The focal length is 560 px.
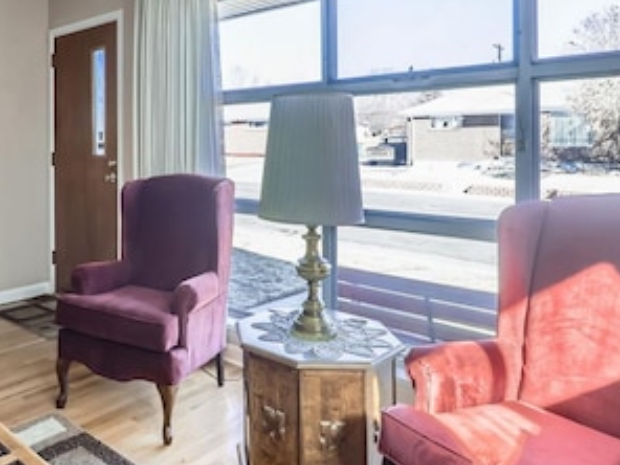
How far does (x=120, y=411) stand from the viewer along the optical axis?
2591mm

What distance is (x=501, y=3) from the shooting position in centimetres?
243

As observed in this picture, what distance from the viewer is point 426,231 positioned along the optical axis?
271 cm

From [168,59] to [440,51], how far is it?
149cm

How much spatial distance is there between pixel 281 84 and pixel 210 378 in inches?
64.3

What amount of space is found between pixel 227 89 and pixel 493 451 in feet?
7.59

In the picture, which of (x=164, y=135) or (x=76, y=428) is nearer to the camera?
(x=76, y=428)

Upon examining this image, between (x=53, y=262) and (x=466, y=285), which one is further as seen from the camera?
(x=53, y=262)

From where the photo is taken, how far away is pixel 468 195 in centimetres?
261

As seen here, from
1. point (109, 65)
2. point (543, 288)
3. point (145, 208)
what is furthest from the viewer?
point (109, 65)

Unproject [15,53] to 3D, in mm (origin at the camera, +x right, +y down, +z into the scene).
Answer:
(-2269, -1378, 3790)

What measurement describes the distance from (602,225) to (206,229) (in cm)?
156

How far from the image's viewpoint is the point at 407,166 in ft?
9.06

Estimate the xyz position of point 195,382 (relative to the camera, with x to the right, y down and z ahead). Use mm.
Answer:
(-627, 767, 3021)

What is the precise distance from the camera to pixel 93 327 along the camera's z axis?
8.02 ft

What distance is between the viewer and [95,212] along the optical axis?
3.90 metres

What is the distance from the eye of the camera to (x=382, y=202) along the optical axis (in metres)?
2.82

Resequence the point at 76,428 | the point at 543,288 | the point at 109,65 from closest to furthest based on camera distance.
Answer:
the point at 543,288 < the point at 76,428 < the point at 109,65

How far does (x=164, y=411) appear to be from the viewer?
235 cm

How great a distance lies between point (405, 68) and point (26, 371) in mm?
2473

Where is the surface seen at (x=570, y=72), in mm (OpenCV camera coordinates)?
(920, -617, 2298)

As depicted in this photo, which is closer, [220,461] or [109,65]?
[220,461]

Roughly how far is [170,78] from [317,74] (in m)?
0.86
